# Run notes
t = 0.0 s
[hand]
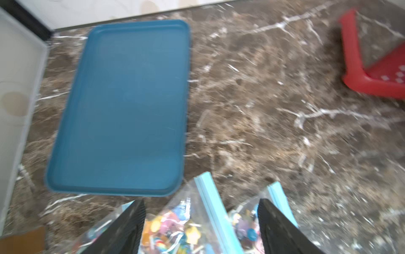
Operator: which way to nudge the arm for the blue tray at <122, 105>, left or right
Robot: left
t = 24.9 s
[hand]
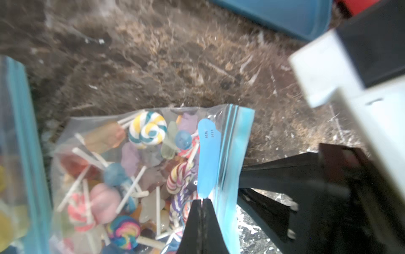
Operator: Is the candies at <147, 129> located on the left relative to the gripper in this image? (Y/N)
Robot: Y
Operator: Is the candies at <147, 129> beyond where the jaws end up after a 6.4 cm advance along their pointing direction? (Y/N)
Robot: N
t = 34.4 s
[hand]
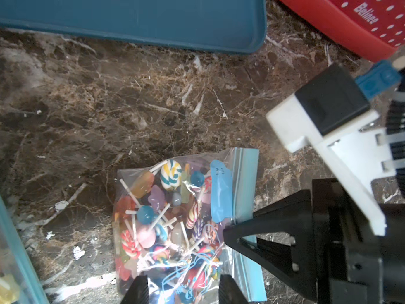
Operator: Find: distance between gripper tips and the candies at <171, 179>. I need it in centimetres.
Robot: 8.8 cm
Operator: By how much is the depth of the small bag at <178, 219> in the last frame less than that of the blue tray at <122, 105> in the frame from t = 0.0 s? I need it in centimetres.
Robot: 13.8 cm
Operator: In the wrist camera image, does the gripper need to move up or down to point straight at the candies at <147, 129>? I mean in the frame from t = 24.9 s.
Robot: up
